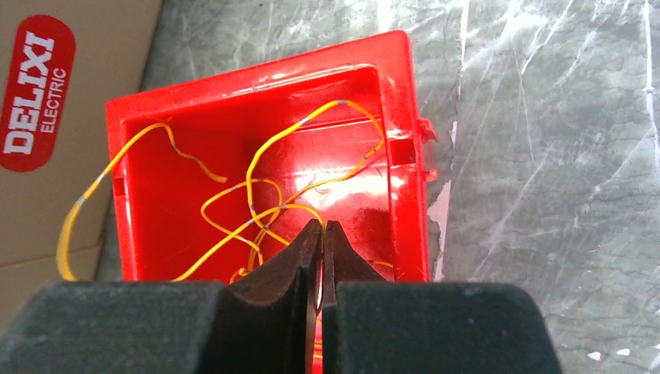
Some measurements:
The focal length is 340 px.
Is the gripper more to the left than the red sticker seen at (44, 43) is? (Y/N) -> N
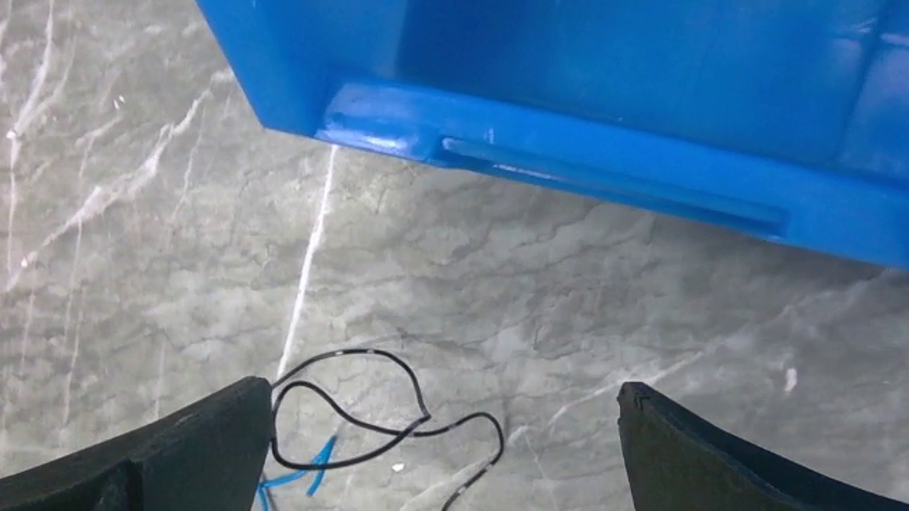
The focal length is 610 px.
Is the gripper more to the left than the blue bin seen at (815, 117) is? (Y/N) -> Y
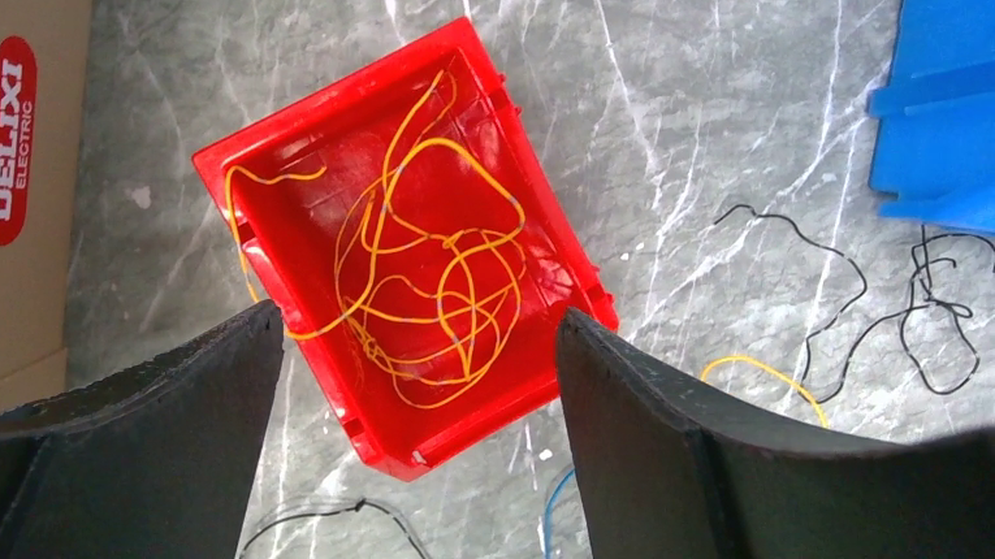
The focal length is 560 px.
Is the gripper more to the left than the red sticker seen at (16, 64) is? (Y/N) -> N
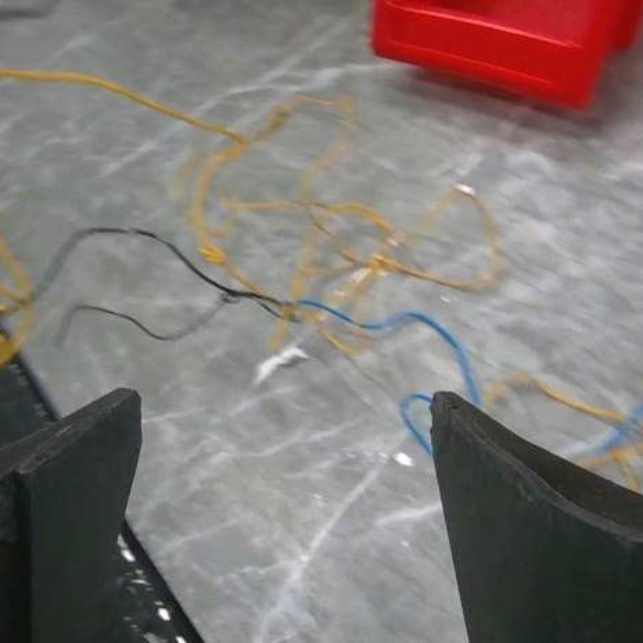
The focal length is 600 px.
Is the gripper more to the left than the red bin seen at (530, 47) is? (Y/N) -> Y
